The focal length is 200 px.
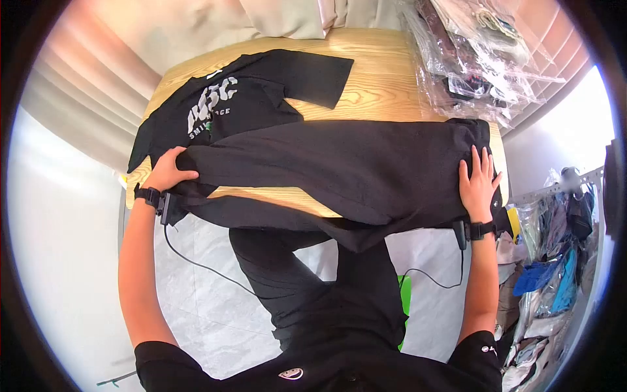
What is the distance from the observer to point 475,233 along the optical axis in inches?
11.89

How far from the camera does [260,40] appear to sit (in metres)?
0.54

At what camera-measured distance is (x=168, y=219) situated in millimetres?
340

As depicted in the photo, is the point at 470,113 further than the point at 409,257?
No

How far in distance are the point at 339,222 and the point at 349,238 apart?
0.04 m

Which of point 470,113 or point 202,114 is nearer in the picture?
point 470,113

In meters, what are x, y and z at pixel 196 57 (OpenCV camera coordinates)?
(-0.487, -0.534, 0.572)

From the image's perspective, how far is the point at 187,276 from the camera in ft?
3.85

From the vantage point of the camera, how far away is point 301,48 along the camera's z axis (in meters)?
0.49

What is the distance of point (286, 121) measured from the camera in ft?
1.37

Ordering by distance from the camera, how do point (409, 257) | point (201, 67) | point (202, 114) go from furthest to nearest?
point (409, 257) → point (201, 67) → point (202, 114)

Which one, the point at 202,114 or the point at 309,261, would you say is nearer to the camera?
the point at 202,114

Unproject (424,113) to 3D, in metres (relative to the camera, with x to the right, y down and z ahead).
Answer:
(0.256, -0.179, 0.401)

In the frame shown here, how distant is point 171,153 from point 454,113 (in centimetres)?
67.9

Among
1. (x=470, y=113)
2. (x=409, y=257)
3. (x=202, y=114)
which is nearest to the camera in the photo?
(x=470, y=113)

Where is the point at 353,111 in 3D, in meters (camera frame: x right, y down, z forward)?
(0.084, -0.175, 0.426)

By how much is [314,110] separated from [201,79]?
43.4 cm

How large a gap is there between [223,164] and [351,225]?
300mm

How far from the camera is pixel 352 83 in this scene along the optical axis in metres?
0.44

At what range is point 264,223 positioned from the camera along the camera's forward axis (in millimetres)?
391

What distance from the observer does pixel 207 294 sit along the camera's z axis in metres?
1.12

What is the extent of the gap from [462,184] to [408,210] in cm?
13.9

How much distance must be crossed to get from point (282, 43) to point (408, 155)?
52.0 cm
